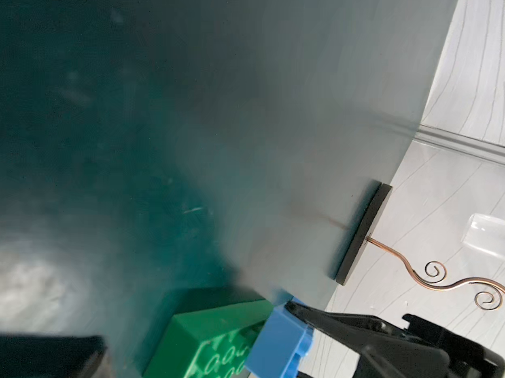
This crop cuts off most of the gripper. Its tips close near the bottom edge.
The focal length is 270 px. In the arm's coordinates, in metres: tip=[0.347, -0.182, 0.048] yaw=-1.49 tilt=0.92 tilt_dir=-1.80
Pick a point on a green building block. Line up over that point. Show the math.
Green building block: at (208, 339)
Going straight down, the gripper lands at: (165, 306)
Offset right in the image ≈ 0.006 m
Offset up in the image ≈ -0.015 m
Image right, in the arm's axes = (cos(yaw), sin(yaw)) = (cos(-1.49), sin(-1.49)) = (0.081, -0.997)
Image up, in the arm's axes = (-sin(yaw), cos(yaw)) = (0.997, 0.081)
Move = offset right × image right + offset up × image up = 0.006 × (0.081, -0.997) + (-0.015) × (0.997, 0.081) = (-0.014, -0.007) m
New position = tip + move = (0.347, -0.182) + (-0.014, -0.007) = (0.333, -0.189) m
Length of the move = √((-0.014)² + (-0.007)²) = 0.016 m
Already lined up (within 0.02 m)? 0.016 < 0.02, so yes
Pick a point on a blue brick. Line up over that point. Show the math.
Blue brick: at (284, 342)
Going straight down, the gripper lands at: (165, 306)
Offset right in the image ≈ 0.036 m
Offset up in the image ≈ -0.036 m
Image right, in the arm's axes = (cos(yaw), sin(yaw)) = (cos(-1.49), sin(-1.49)) = (0.081, -0.997)
Image up, in the arm's axes = (-sin(yaw), cos(yaw)) = (0.997, 0.081)
Move = offset right × image right + offset up × image up = 0.036 × (0.081, -0.997) + (-0.036) × (0.997, 0.081) = (-0.033, -0.039) m
New position = tip + move = (0.347, -0.182) + (-0.033, -0.039) = (0.314, -0.221) m
Length of the move = √((-0.033)² + (-0.039)²) = 0.051 m
Already lined up (within 0.02 m)? 0.051 ≥ 0.02, so no
